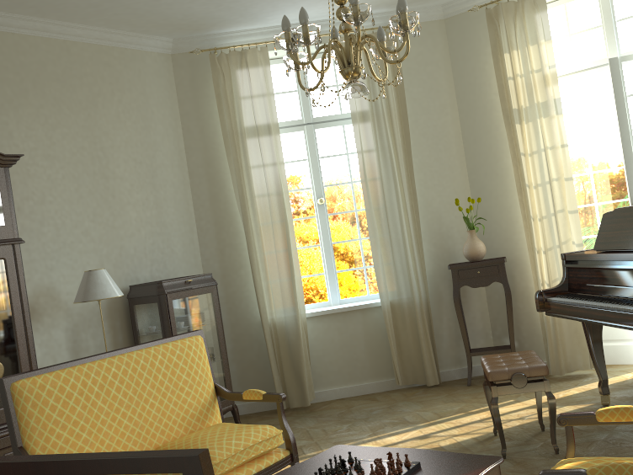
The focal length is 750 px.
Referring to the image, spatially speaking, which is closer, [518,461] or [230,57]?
[518,461]

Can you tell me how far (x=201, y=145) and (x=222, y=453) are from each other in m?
3.96

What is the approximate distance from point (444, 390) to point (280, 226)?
6.98 feet

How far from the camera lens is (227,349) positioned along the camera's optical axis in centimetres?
705

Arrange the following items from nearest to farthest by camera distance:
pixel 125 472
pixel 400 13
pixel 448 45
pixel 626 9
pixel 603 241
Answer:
pixel 125 472
pixel 400 13
pixel 603 241
pixel 626 9
pixel 448 45

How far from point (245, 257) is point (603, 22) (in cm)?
386

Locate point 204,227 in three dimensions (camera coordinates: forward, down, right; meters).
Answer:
(7.06, -0.09, -1.07)

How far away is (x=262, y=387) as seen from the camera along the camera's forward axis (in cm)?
708

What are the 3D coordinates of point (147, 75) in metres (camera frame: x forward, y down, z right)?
(6.80, -1.49, -1.55)

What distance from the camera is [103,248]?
6.19m

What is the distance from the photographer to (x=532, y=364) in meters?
4.71

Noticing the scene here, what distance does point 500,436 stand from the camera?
4711mm

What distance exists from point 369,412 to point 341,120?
2936 millimetres

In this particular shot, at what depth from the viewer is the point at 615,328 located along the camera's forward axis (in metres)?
6.97

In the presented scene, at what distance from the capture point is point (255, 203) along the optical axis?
698cm

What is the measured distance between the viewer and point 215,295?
21.0ft

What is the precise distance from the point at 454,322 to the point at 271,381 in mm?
1860

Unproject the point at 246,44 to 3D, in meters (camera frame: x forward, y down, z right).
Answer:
(6.97, -1.81, -0.66)

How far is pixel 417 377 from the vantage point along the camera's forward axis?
715cm

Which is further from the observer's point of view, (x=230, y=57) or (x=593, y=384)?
(x=230, y=57)

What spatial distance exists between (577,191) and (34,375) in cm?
530

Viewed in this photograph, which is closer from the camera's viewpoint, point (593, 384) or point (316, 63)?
point (593, 384)

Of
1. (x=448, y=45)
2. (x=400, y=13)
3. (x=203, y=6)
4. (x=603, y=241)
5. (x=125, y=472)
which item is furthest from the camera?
(x=448, y=45)
